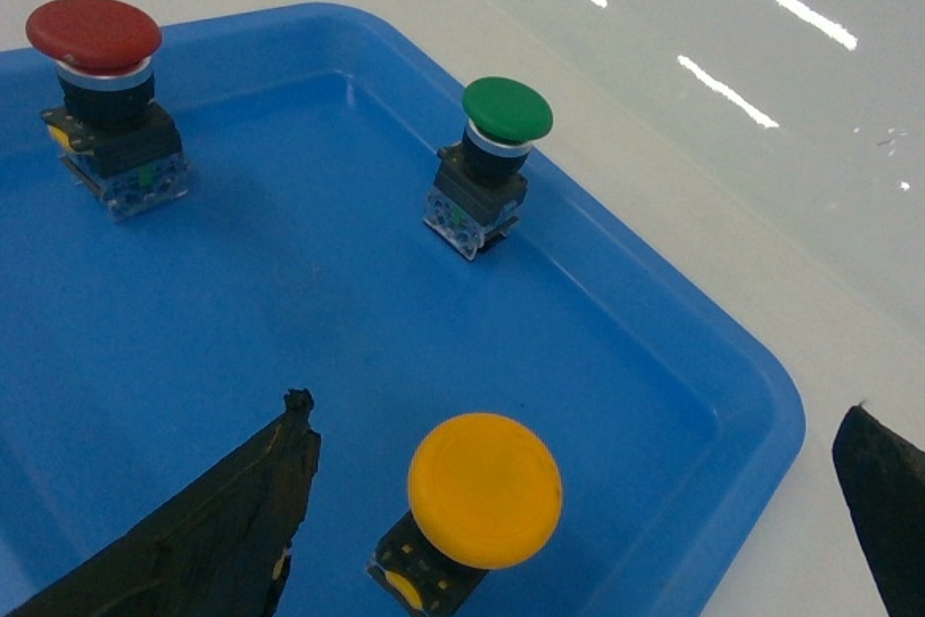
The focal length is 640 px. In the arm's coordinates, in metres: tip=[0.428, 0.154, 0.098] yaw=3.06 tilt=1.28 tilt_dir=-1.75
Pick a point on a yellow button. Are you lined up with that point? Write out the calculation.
Yellow button: pixel (485, 481)
Where the gripper would land if lowered straight down: (480, 547)
Gap right in the picture ≈ 0.001 m
Gap up in the picture ≈ 0.015 m
Picture right, in the arm's axes = (cos(yaw), sin(yaw)) = (cos(3.06), sin(3.06)) = (-0.997, 0.082)
Picture up, in the arm's axes = (-sin(yaw), cos(yaw)) = (-0.082, -0.997)
Move = gap right × picture right + gap up × picture up = 0.001 × (-0.997, 0.082) + 0.015 × (-0.082, -0.997) = (-0.002, -0.015) m
Goal = tip + move = (0.428, 0.154) + (-0.002, -0.015) = (0.426, 0.139) m
Distance to move = √((-0.002)² + (-0.015)²) = 0.015 m
Lined up (within 0.02 m)? 0.015 < 0.02, so yes
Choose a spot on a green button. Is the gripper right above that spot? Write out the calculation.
Green button: pixel (506, 110)
Where the gripper would land if lowered straight down: (480, 547)
Gap right in the picture ≈ -0.001 m
Gap up in the picture ≈ 0.170 m
Picture right, in the arm's axes = (cos(yaw), sin(yaw)) = (cos(3.06), sin(3.06)) = (-0.997, 0.082)
Picture up, in the arm's axes = (-sin(yaw), cos(yaw)) = (-0.082, -0.997)
Move = gap right × picture right + gap up × picture up = -0.001 × (-0.997, 0.082) + 0.170 × (-0.082, -0.997) = (-0.013, -0.170) m
Goal = tip + move = (0.428, 0.154) + (-0.013, -0.170) = (0.415, -0.016) m
Distance to move = √((-0.013)² + (-0.170)²) = 0.170 m
Lined up (within 0.02 m)? 0.170 ≥ 0.02, so no
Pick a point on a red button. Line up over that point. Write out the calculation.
Red button: pixel (100, 35)
Where the gripper would land if lowered straight down: (480, 547)
Gap right in the picture ≈ -0.140 m
Gap up in the picture ≈ 0.147 m
Picture right, in the arm's axes = (cos(yaw), sin(yaw)) = (cos(3.06), sin(3.06)) = (-0.997, 0.082)
Picture up, in the arm's axes = (-sin(yaw), cos(yaw)) = (-0.082, -0.997)
Move = gap right × picture right + gap up × picture up = -0.140 × (-0.997, 0.082) + 0.147 × (-0.082, -0.997) = (0.128, -0.158) m
Goal = tip + move = (0.428, 0.154) + (0.128, -0.158) = (0.556, -0.004) m
Distance to move = √(0.128² + (-0.158)²) = 0.203 m
Already lined up (within 0.02 m)? 0.203 ≥ 0.02, so no
